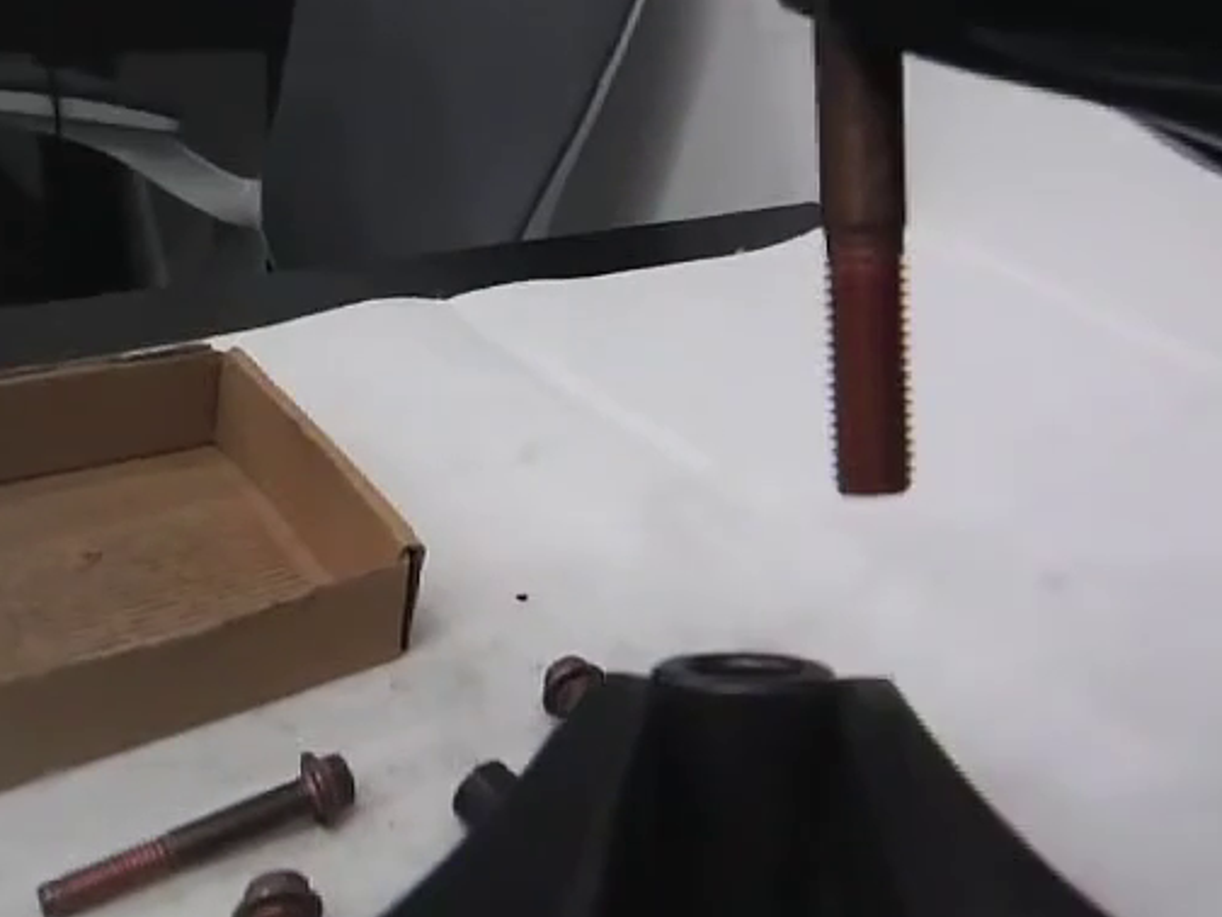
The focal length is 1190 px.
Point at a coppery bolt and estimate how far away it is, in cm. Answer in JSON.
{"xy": [866, 277], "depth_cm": 12.7}
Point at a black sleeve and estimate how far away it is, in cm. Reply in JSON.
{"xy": [735, 879], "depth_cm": 10.3}
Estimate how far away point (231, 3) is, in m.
1.289
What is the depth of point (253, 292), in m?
0.612
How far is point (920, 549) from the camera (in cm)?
49.5
